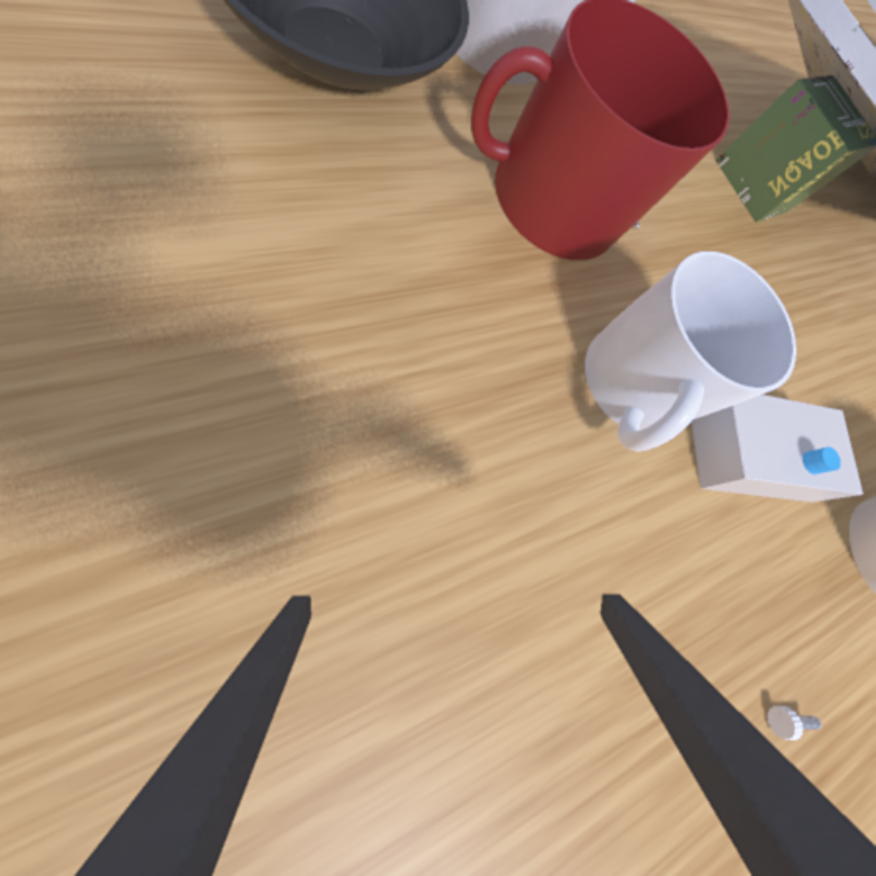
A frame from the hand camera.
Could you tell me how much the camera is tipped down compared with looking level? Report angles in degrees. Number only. 65
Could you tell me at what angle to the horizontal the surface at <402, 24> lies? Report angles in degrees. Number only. 39
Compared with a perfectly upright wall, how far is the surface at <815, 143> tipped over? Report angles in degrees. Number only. 0
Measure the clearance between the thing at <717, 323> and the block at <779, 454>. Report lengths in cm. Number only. 0.6
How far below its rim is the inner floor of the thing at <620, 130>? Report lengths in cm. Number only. 7.9
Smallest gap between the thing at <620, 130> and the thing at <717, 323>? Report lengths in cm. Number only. 4.3
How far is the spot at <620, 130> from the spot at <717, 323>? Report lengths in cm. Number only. 11.3
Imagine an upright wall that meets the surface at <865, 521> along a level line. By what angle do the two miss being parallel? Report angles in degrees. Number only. 17
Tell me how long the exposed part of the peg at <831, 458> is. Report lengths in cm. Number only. 1.1
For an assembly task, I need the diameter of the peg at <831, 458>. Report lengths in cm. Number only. 1.3
